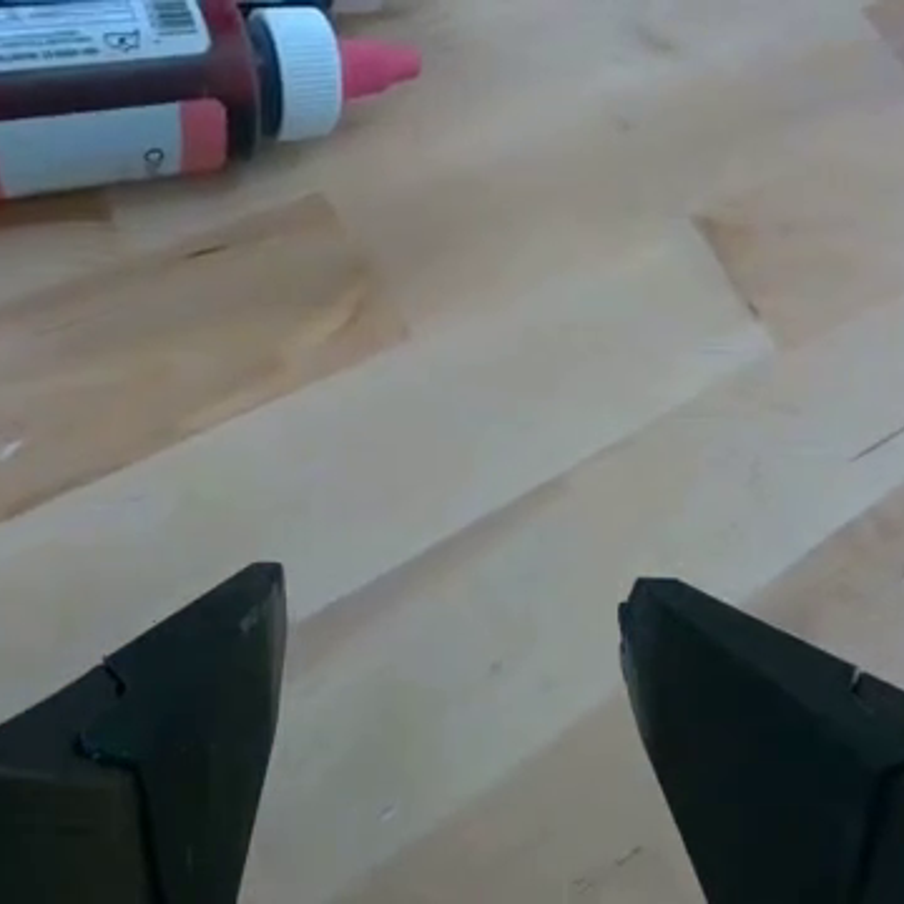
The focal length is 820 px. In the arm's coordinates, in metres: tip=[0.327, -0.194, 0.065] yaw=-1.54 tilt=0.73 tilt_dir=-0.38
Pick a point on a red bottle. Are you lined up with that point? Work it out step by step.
Red bottle: pixel (53, 104)
Where the gripper would land if lowered straight down: (338, 640)
Offset right in the picture ≈ -0.063 m
Offset up in the picture ≈ 0.095 m
Picture right, in the arm's axes = (cos(yaw), sin(yaw)) = (cos(-1.54), sin(-1.54)) = (0.031, -1.000)
Picture up, in the arm's axes = (-sin(yaw), cos(yaw)) = (1.000, 0.031)
Move = offset right × picture right + offset up × picture up = -0.063 × (0.031, -1.000) + 0.095 × (1.000, 0.031) = (0.093, 0.066) m
New position = tip + move = (0.327, -0.194) + (0.093, 0.066) = (0.420, -0.128) m
Distance to move = √(0.093² + 0.066²) = 0.114 m
Lined up (within 0.02 m)? 0.114 ≥ 0.02, so no
